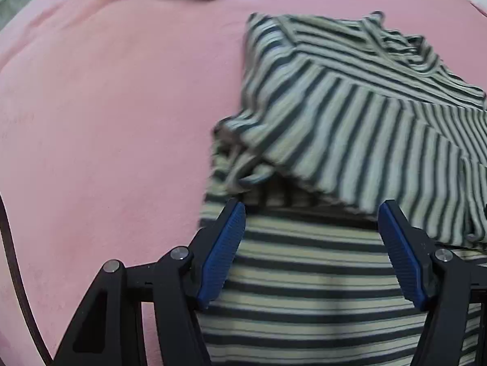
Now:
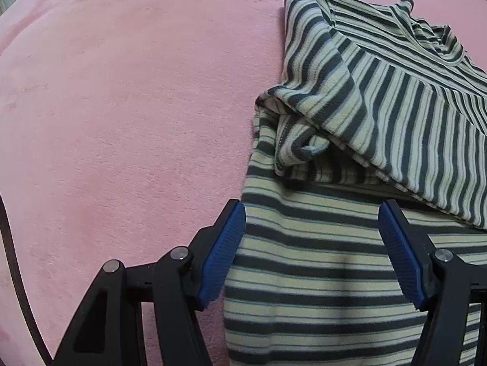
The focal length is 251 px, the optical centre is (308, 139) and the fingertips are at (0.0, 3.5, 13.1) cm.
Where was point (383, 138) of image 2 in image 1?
[335, 161]
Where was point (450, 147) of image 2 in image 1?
[415, 163]
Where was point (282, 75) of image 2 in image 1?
[239, 104]
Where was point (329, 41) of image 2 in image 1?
[282, 67]
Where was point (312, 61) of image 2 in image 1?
[262, 89]
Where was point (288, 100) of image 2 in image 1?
[234, 132]
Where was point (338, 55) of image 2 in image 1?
[289, 81]
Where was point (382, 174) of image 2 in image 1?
[329, 198]
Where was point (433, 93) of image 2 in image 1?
[399, 108]
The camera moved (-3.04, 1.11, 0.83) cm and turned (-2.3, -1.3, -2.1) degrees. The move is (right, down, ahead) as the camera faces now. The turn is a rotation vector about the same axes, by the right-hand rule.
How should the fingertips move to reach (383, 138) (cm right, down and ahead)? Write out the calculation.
Same point in image 1: (335, 161)
Lens distortion: small
With the camera's turn undone = (335, 161) rotated by (2.3, 1.3, 2.1) degrees = (340, 152)
Parallax in x = 340 - 383 = -43 px
Pixels from centre = 340 - 308 = 32 px
Depth = (focal length * move right - pixels from centre * move ahead) / parallax = (251 * (-3.04) - 32 * 0.83) / (-43) = (-763.04 - 26.56) / (-43) = -789.6 / (-43) = 18.4 cm
Right of the camera = (x - centre x) * depth / focal length = (383 - 308) * 18.4 / 251 = 5.5 cm
Down from the camera = (y - centre y) * depth / focal length = (138 - 139) * 18.4 / 251 = -0.1 cm
From the fingertips = (right, down, depth) - fingertips = (5.5, -0.1, 18.4) - (0.0, 3.5, 13.1) = (5.5, -3.6, 5.3) cm
Between the fingers? no
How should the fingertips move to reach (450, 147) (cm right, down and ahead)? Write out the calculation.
Same point in image 1: (415, 163)
Lens distortion: too large to triangulate
Estimated depth ≈ 21.8 cm
Right of the camera ≈ 13.9 cm
Down from the camera ≈ 0.7 cm
From the fingertips = (right, down, depth) - fingertips = (13.9, 0.7, 21.8) - (0.0, 3.5, 13.1) = (13.9, -2.8, 8.7) cm
Between the fingers? no
